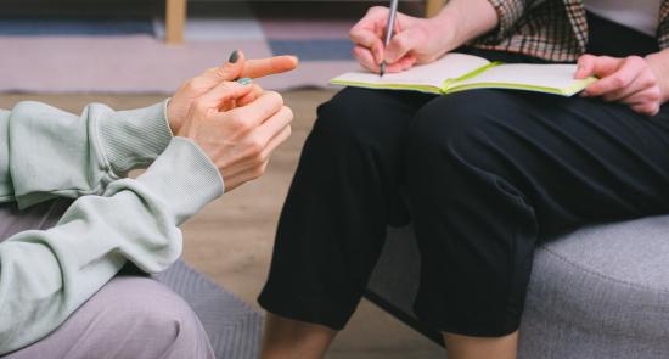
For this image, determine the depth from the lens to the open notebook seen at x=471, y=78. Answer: 5.3 feet
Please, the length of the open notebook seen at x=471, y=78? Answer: 0.9 feet
